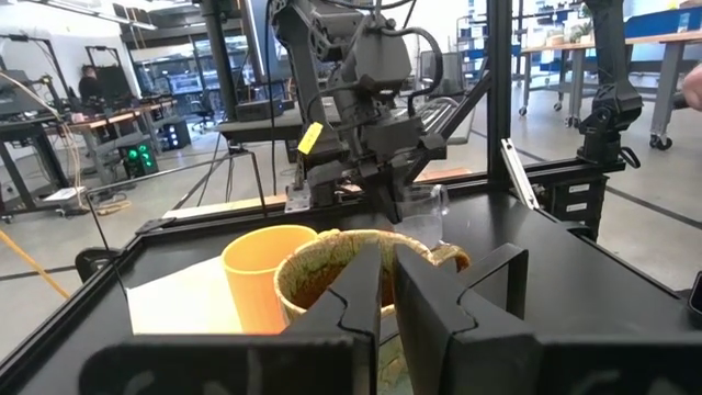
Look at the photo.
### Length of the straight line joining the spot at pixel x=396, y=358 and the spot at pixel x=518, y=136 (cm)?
403.8

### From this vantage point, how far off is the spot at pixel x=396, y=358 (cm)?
19.5

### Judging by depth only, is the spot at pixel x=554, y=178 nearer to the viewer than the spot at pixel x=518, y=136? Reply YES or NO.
YES.

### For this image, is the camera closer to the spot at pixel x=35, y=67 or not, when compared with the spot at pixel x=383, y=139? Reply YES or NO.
NO.

